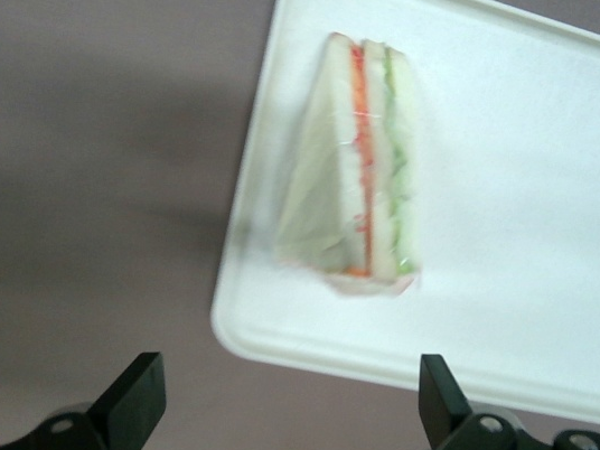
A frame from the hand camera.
How far ahead along the tool axis is the tray @ (x=550, y=203) from the TCP in centimeters?
approximately 14.7 cm
How should I move, left or right, to get my gripper in line with the tray @ (x=550, y=203)?
right
To aim straight at the tray @ (x=550, y=203), how far up or down in the end effector's frame should the gripper travel in centimeters?
up: 4.1 cm
